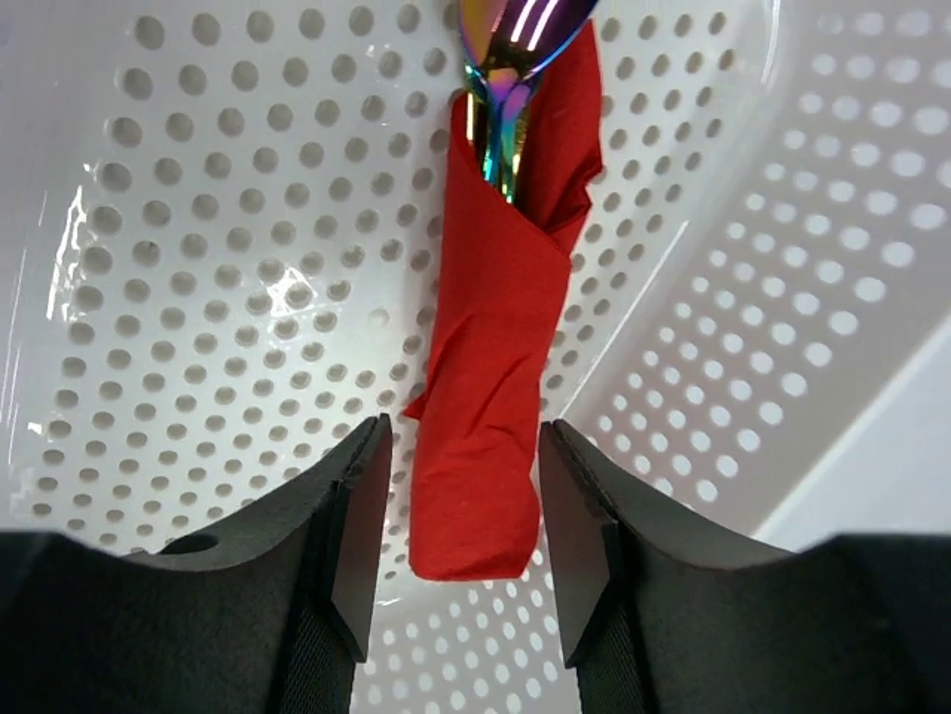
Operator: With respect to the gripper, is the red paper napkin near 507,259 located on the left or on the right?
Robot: right
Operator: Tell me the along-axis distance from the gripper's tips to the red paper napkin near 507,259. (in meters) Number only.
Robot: 0.050
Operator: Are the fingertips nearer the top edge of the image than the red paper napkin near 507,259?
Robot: no
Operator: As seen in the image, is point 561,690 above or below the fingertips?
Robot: below
